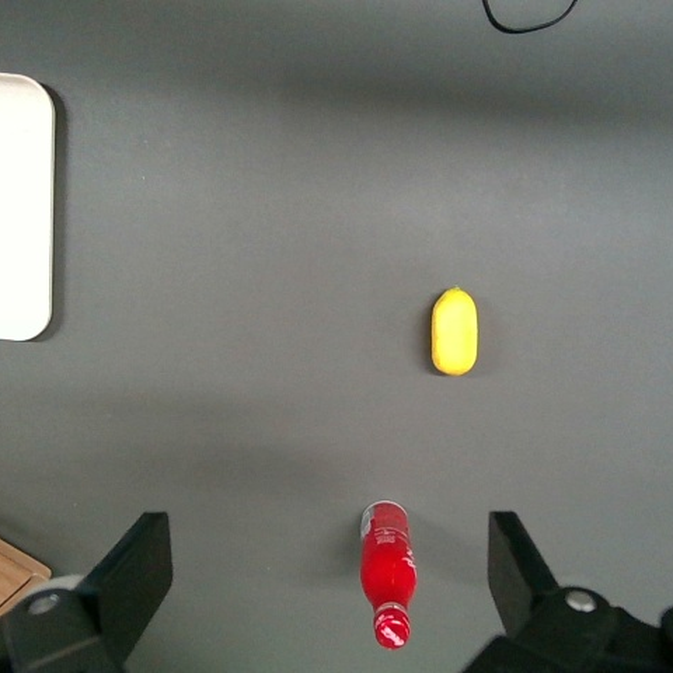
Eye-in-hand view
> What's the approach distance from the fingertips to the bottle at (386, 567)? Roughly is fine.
0.31 metres from the fingertips.
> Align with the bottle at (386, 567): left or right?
Right.
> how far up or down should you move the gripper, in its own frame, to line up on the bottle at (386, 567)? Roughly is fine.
It's 0.19 metres down.
